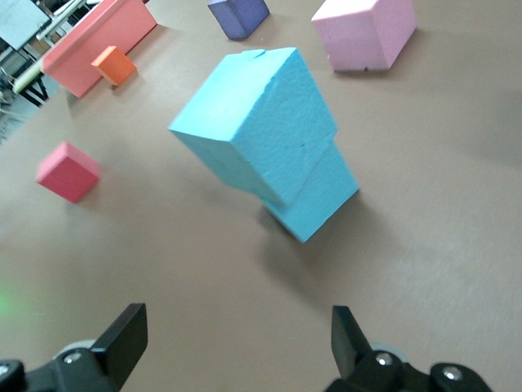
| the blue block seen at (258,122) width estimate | 8.8 centimetres. |
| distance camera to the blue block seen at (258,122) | 16.1 centimetres. |
